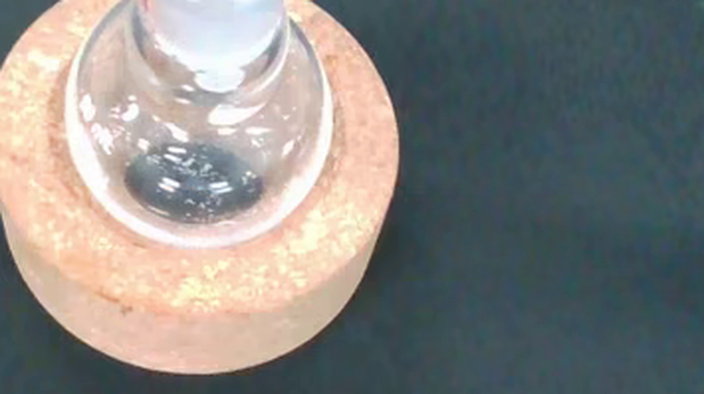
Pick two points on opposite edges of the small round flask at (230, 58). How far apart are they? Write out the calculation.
Real size ≈ 4.4 cm
Edges: (76, 58), (318, 58)
Size in the image = 318 - 76 = 242 px
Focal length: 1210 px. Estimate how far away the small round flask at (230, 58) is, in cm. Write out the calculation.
Depth = focal length · real size / size in the image = 1210 · 4.4 / 242 = 22.0 cm
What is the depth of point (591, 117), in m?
0.277
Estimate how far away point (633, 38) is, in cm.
28.7
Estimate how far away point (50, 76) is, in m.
0.227
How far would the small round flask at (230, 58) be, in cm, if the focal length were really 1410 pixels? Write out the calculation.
Depth = focal length · real size / size in the image = 1410 · 4.4 / 242 = 25.6 cm
